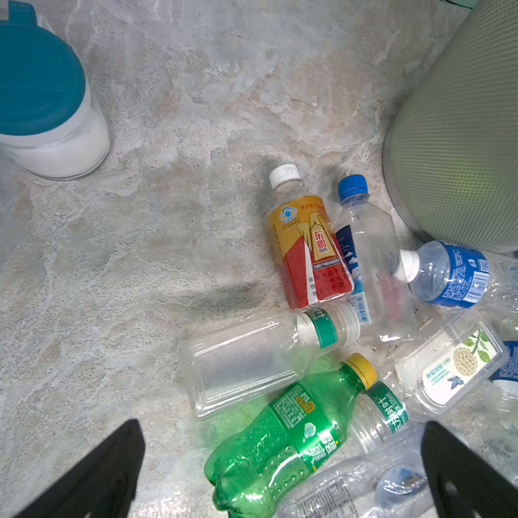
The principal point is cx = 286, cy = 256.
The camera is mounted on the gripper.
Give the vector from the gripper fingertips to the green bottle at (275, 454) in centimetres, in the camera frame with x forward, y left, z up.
(12.8, 0.4, -8.3)
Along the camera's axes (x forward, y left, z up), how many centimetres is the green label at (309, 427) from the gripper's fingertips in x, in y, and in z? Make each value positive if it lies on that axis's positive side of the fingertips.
(13.3, -2.2, -6.6)
